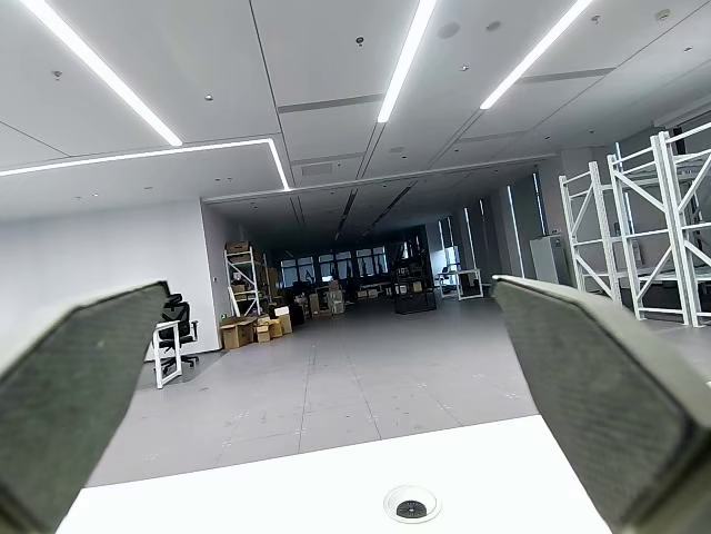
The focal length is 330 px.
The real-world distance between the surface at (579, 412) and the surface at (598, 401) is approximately 0.6 cm.
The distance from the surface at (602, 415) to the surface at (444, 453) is 45.3 cm.
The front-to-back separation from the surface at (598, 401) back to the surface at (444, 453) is 39.3 cm.
